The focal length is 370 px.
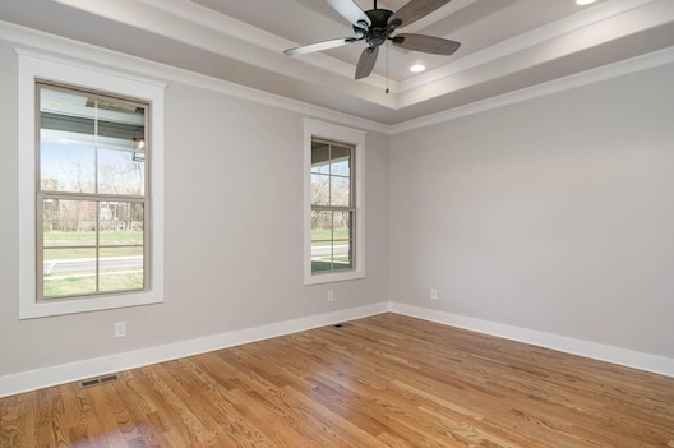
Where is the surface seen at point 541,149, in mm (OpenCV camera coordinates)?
(2142, -771, 4022)

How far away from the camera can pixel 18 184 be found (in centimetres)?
264

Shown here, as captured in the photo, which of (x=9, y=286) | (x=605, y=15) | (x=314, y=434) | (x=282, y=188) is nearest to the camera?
(x=314, y=434)

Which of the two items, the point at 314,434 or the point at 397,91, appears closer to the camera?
the point at 314,434

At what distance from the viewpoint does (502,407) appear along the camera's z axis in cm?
257

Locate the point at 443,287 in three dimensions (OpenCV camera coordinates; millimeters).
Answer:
(1370, 832, 4826)

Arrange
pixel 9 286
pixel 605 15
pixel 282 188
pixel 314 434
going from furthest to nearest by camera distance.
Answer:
pixel 282 188 → pixel 605 15 → pixel 9 286 → pixel 314 434

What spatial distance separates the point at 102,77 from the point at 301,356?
3.01 m

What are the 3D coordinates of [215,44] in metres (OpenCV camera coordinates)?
(-1.03, -1.50, 3.10)

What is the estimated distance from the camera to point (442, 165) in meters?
4.89

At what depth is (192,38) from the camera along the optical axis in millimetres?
2969

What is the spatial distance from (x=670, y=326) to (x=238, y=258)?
12.9 feet

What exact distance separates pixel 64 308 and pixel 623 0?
4.95 m

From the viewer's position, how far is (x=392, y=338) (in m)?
4.12

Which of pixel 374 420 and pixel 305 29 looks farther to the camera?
pixel 305 29

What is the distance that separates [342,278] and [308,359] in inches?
61.8

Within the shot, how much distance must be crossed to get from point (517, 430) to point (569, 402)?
0.68 m

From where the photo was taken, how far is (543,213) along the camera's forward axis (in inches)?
157

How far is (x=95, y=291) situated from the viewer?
3.04 m

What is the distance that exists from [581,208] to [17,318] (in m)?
4.96

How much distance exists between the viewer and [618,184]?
353 cm

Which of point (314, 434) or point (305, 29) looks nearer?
point (314, 434)

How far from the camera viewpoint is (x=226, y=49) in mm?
3170
